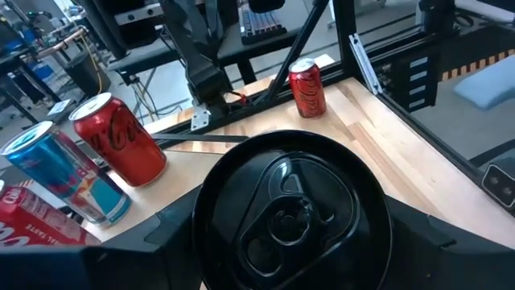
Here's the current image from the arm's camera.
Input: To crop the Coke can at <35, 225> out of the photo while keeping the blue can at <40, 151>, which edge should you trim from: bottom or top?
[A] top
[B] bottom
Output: B
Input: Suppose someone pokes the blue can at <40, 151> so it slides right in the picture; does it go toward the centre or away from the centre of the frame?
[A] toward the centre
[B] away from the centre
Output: A
